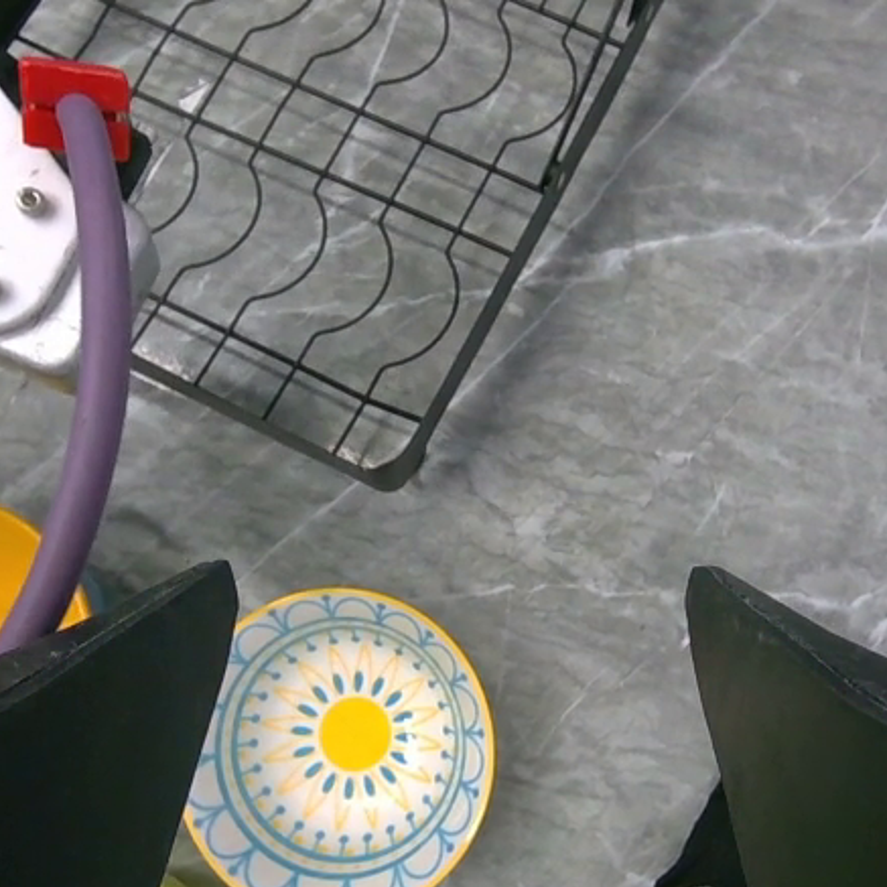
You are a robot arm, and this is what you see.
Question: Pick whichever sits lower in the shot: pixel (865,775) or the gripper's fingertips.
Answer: In the shot, pixel (865,775) appears lower than the gripper's fingertips.

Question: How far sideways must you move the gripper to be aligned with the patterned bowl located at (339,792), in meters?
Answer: About 0.057 meters to the left, I think.

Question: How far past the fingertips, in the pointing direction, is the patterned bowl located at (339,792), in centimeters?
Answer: 3.5 centimeters in the pointing direction.

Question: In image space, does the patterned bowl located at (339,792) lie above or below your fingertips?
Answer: The patterned bowl located at (339,792) appears below the fingertips in the image.

